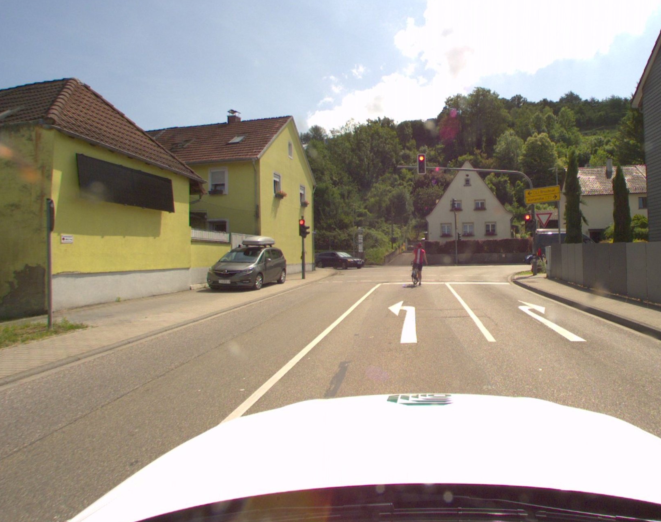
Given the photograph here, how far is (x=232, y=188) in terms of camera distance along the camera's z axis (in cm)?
2181

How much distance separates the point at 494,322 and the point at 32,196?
37.2 ft

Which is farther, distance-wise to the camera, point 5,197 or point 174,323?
point 5,197

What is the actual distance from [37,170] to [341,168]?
67313mm

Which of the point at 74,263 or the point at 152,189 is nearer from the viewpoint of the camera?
the point at 74,263

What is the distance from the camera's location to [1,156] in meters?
11.8

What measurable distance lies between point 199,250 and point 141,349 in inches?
392

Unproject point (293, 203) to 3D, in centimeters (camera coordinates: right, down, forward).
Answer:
(-202, -361, 2556)

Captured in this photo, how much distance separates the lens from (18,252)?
452 inches

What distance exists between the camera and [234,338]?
725cm

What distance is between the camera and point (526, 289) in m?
12.5

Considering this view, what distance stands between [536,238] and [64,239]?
29091 mm

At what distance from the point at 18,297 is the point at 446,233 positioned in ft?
127

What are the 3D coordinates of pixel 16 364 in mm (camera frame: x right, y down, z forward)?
(-4096, 1354, 6453)

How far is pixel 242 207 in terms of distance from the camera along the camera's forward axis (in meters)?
21.9

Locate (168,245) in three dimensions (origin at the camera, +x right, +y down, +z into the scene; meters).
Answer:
(-5.24, -0.54, 14.86)

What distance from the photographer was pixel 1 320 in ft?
36.4

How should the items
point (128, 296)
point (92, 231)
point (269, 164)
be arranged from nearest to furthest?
1. point (92, 231)
2. point (128, 296)
3. point (269, 164)

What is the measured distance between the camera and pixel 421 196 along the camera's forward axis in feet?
244

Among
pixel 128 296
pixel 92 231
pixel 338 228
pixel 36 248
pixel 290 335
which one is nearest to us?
pixel 290 335

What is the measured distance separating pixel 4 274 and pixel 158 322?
495 cm

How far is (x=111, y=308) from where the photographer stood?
1162 centimetres

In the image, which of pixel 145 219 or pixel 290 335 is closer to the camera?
pixel 290 335
